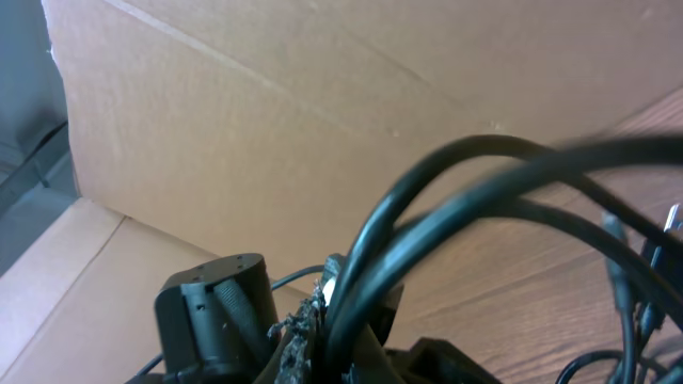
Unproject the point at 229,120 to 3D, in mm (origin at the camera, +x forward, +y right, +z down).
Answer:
(590, -186, -120)

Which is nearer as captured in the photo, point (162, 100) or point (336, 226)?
point (162, 100)

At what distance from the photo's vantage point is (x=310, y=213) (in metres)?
0.763

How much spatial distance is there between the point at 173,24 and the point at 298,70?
7.03 inches

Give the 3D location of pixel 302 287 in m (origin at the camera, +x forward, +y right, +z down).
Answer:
(1.144, -0.120, 0.321)

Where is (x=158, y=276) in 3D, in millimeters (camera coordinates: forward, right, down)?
(1022, -535, 257)

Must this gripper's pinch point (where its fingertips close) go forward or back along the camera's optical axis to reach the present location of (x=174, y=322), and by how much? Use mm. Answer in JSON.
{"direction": "forward", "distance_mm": 110}

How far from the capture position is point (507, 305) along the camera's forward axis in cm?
48.9

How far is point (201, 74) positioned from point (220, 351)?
44.3 centimetres

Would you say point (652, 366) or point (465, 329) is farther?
point (465, 329)

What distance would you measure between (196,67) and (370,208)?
40.1 centimetres

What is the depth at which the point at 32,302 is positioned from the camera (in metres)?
0.870

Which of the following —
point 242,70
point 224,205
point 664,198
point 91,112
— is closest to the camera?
point 664,198

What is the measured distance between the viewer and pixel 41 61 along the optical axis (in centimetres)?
282.5

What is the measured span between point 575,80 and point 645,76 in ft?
0.232

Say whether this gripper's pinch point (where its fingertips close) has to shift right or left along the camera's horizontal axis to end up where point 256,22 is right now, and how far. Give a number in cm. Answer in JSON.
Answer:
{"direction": "left", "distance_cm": 10.6}

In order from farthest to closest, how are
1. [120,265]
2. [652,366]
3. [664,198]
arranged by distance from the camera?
[120,265] → [664,198] → [652,366]

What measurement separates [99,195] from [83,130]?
0.935ft

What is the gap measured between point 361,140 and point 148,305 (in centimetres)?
81.0

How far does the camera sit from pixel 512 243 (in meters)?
0.527

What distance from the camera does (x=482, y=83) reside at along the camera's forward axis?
45.0 centimetres

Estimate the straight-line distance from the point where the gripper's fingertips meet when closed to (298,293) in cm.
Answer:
114.0

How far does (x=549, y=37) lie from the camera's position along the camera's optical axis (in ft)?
1.279

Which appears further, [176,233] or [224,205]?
[176,233]

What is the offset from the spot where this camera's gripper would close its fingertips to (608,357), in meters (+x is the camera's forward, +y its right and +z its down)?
(0.257, 0.277, 0.137)

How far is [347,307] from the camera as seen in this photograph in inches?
2.98

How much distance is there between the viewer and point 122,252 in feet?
3.338
